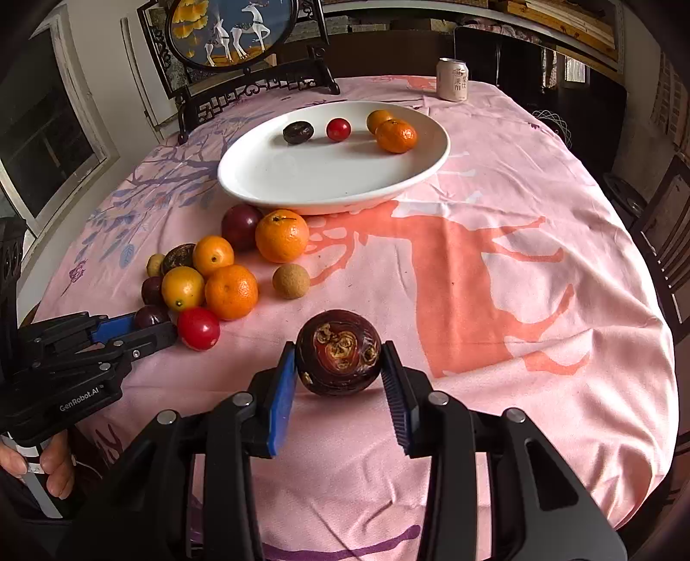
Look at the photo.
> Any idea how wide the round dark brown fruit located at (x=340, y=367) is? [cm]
approximately 3.6 centimeters
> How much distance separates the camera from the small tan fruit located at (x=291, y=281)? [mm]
approximately 168 millimeters
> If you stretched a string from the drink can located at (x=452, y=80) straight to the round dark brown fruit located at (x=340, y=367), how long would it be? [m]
approximately 0.533 meters
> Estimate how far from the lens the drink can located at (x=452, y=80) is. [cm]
approximately 36.2 centimeters
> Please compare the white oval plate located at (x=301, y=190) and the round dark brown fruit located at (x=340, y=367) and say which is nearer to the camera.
the round dark brown fruit
